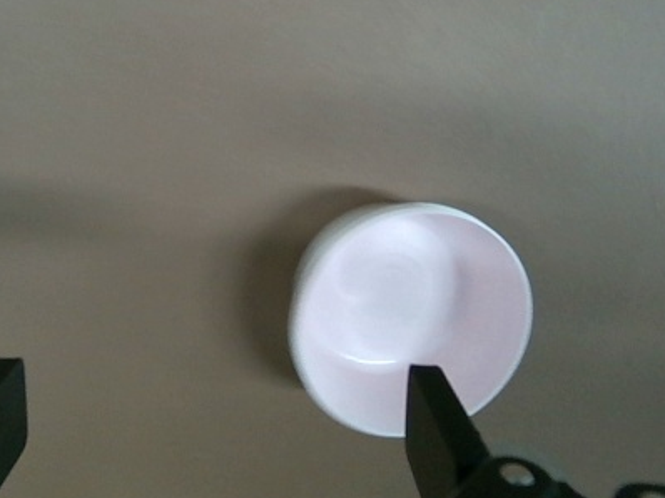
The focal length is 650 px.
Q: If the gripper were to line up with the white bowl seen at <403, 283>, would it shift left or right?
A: Right
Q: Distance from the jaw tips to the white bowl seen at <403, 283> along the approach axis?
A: 167 millimetres
